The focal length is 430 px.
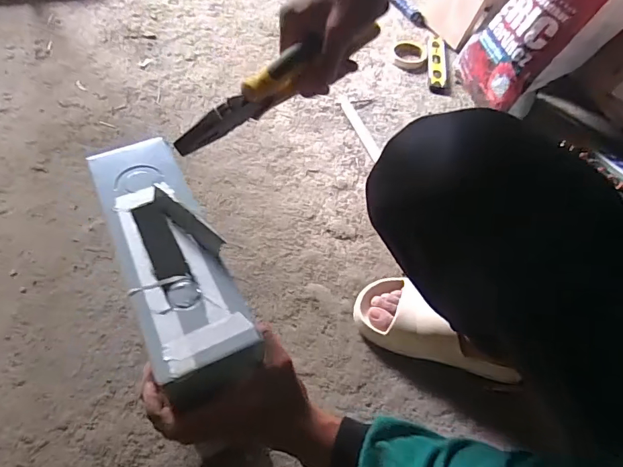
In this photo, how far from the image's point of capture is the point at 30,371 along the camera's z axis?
57.5 cm

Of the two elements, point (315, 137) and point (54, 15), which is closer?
point (315, 137)

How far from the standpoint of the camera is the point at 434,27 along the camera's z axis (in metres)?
1.158

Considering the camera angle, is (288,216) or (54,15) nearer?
(288,216)

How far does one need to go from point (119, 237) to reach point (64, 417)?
0.335 m

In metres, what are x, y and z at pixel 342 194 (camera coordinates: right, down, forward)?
(0.057, -0.074, 0.824)

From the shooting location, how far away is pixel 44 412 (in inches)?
21.49

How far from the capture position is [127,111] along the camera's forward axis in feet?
2.919

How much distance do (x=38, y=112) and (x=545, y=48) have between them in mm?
992

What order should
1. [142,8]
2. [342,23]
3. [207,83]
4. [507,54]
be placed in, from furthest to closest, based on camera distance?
[142,8] → [207,83] → [507,54] → [342,23]

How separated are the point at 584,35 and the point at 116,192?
33.57 inches

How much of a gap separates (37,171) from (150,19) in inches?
21.72

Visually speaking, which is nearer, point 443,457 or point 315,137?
point 443,457

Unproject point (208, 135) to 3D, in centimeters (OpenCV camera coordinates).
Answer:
(-8.7, -8.2, 36.1)

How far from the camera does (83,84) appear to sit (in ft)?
3.034

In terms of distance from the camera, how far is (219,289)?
13.61 inches

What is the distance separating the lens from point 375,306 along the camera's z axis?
65.2cm

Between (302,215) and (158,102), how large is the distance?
1.378ft

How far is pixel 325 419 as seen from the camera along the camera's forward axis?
0.366 meters

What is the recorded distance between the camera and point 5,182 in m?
0.755

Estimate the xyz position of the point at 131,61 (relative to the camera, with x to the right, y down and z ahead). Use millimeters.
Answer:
(-419, -399, 984)

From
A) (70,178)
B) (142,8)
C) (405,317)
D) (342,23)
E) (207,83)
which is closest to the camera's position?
(342,23)

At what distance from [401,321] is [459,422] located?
0.515 ft
